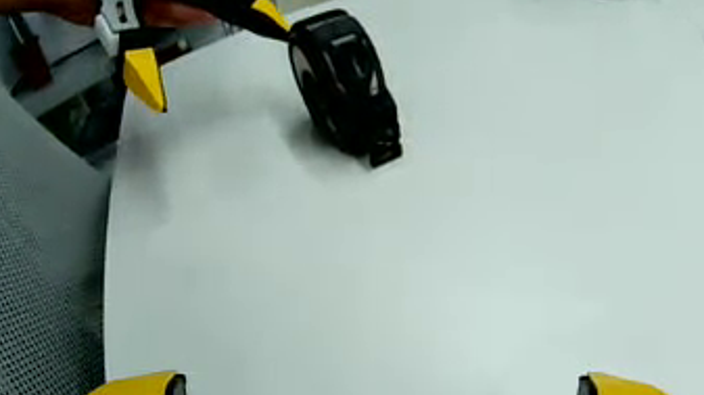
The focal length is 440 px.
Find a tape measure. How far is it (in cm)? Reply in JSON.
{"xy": [337, 65], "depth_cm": 26.9}
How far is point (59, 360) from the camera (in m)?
0.182
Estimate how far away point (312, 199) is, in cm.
27.1
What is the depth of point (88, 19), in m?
0.314
